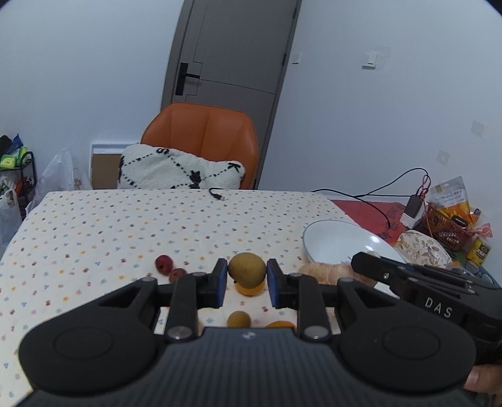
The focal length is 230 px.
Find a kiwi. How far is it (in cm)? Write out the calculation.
Position in the image: (246, 267)
Opposite edges: (236, 281), (259, 256)
Apparent size = √((259 − 236)² + (281 − 256)²) = 34 px
Real size ≈ 2.3 cm
Distance = focal length × real size / apparent size = 230 × 2.3 / 34 = 15.6 cm
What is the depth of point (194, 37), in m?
1.266
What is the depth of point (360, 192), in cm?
110.1
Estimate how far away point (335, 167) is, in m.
1.258
